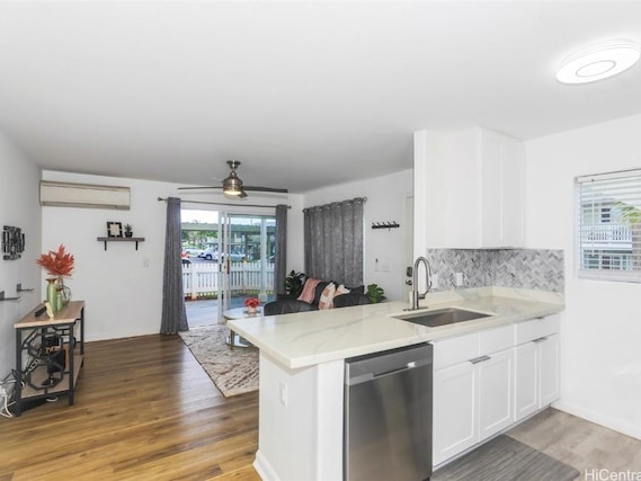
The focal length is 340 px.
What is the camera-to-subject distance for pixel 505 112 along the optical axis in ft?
8.26

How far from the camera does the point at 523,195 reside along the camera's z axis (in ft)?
10.6

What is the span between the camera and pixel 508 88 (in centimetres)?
212

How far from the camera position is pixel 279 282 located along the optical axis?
6.44 metres

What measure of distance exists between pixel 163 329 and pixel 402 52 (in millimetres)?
5195

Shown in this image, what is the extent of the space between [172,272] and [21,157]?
7.89ft

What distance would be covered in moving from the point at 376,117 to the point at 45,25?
2008mm

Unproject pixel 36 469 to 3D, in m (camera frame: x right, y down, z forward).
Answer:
(-1.80, 1.45, 2.12)

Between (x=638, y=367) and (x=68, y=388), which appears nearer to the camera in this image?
(x=638, y=367)

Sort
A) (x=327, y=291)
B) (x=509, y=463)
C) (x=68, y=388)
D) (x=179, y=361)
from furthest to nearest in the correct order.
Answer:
(x=327, y=291) > (x=179, y=361) > (x=68, y=388) > (x=509, y=463)

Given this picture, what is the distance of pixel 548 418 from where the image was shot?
110 inches

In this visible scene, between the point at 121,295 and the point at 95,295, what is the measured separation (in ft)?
1.08

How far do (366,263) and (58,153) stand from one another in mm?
4112

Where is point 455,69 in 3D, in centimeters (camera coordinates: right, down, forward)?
(74, -94, 188)

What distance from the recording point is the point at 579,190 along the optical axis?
2.92m

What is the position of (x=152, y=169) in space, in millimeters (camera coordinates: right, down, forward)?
(-2245, -948, 4500)

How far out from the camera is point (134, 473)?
2.08m

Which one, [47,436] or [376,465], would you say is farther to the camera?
[47,436]

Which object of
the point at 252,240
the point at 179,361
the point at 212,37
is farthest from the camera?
the point at 252,240

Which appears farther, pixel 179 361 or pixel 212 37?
pixel 179 361

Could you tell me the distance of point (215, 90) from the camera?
215 centimetres

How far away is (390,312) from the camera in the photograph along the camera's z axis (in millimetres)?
2583

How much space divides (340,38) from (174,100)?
1316 millimetres
